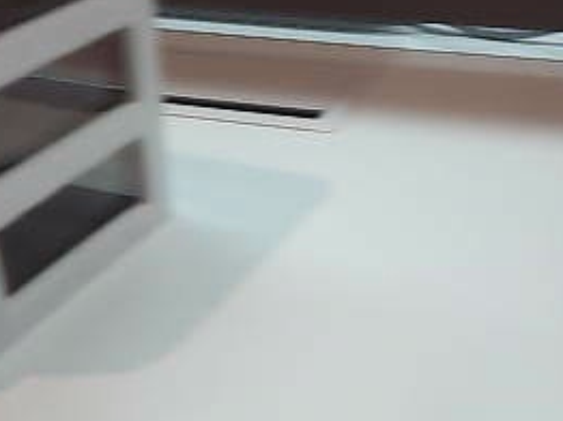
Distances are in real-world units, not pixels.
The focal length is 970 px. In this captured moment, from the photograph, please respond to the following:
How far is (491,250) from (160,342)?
0.159 meters

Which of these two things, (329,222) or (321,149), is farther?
(321,149)

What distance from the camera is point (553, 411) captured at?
0.339m

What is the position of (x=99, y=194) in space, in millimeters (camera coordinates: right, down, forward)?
(-79, -7, 432)

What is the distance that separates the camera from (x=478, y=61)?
666mm

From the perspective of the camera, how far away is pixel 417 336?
1.256ft

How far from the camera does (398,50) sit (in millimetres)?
692

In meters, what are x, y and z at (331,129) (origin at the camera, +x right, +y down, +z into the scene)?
(0.029, -0.046, 0.570)

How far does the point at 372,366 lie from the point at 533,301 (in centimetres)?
8.2

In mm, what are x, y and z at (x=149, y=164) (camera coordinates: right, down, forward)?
(-60, -21, 449)

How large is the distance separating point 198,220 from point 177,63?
23.2 centimetres

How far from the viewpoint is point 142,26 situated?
427mm

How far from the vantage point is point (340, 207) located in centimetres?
48.4

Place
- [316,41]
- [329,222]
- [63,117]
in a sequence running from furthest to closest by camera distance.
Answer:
[316,41]
[329,222]
[63,117]

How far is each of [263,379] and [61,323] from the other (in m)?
0.092

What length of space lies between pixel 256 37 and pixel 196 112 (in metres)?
0.144

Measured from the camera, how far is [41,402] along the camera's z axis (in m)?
0.351

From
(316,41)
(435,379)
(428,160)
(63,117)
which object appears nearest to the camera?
(435,379)

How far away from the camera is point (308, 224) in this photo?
0.469 metres

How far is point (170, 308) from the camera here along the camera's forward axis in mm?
405

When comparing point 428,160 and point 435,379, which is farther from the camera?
point 428,160

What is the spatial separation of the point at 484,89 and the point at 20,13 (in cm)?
33.8

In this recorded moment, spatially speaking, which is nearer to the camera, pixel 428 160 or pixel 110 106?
pixel 110 106
